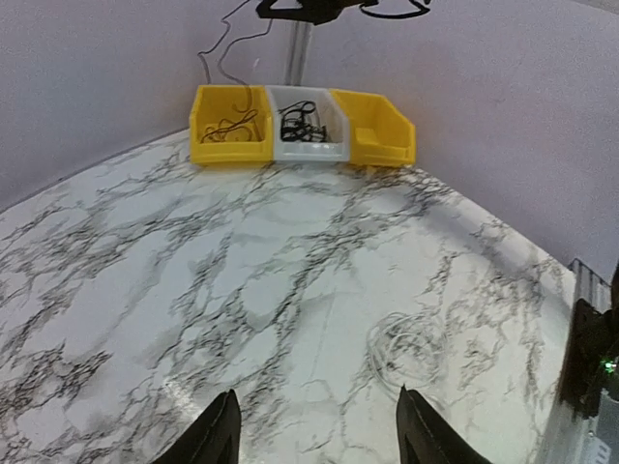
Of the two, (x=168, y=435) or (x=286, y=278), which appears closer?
(x=168, y=435)

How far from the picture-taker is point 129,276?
1.031ft

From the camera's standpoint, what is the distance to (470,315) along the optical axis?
35.2 cm

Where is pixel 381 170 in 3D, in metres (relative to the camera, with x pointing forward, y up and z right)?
(0.543, 0.116, 0.113)

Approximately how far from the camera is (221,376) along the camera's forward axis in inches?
10.34

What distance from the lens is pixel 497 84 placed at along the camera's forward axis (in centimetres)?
44.9

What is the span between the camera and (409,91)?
22.34 inches

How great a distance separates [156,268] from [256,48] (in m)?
0.507

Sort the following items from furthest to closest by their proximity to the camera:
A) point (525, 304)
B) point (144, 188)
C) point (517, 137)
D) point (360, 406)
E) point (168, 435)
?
point (517, 137) > point (144, 188) > point (525, 304) > point (360, 406) > point (168, 435)

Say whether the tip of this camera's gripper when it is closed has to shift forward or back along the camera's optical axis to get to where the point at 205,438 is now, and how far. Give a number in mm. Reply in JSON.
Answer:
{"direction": "back", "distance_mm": 28}

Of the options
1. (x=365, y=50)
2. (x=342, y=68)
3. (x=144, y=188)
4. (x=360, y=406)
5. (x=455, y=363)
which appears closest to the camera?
(x=360, y=406)

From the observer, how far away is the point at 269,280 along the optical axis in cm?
34.6

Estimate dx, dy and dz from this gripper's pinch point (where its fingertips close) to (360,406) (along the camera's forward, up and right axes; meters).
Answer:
(0.170, -0.096, 0.039)

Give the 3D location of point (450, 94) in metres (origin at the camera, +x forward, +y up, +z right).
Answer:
(0.516, 0.261, 0.243)

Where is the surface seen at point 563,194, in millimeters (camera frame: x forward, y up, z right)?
(452, 76, 431)

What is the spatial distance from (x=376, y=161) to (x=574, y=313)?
406 millimetres

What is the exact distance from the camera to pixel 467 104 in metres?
0.504

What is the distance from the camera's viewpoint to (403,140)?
1.767 ft

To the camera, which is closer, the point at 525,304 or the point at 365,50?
the point at 525,304

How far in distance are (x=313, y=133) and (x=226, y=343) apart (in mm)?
360

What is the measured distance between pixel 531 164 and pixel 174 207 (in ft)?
1.870

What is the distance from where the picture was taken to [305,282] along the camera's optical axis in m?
0.352

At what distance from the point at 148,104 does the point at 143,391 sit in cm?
46.9

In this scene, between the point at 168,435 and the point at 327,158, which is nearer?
the point at 168,435

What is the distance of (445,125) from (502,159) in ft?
0.404

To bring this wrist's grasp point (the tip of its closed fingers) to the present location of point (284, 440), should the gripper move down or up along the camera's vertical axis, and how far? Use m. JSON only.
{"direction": "down", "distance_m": 0.112}

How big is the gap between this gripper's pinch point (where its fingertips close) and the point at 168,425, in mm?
204
